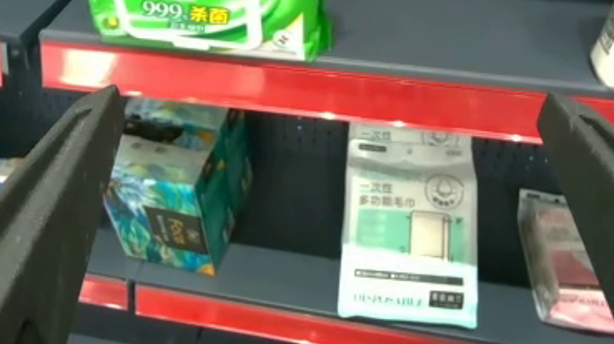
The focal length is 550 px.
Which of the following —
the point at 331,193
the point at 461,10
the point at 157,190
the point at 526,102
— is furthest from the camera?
the point at 331,193

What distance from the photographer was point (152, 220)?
637mm

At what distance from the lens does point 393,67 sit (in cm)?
41.1

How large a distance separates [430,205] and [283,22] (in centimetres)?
37.3

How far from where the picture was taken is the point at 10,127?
0.833 metres

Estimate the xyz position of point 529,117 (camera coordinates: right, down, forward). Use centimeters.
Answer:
(16.5, -4.1, 40.8)

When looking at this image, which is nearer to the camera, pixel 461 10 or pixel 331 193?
pixel 461 10

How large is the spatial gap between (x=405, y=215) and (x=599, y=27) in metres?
0.309

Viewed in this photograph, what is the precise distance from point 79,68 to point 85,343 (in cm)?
68.2

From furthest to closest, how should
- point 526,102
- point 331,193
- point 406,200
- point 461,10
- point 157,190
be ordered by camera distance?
point 331,193 → point 406,200 → point 157,190 → point 461,10 → point 526,102

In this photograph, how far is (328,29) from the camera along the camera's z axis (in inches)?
16.95

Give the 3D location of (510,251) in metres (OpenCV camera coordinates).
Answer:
(0.274, 0.106, 0.755)

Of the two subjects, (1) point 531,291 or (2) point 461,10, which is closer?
(2) point 461,10

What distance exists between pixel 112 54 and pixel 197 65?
0.228 ft

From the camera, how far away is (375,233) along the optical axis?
68.2 cm

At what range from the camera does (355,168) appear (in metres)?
0.698

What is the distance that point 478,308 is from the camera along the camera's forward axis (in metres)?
0.701

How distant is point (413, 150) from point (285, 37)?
0.361 meters

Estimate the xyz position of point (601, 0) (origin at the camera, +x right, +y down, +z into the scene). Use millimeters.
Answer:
(270, -157, 497)

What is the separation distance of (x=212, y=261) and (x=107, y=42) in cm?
33.8

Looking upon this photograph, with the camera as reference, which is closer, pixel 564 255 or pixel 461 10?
pixel 461 10

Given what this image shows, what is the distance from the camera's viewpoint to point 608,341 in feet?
2.244

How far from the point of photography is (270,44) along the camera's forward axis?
401mm
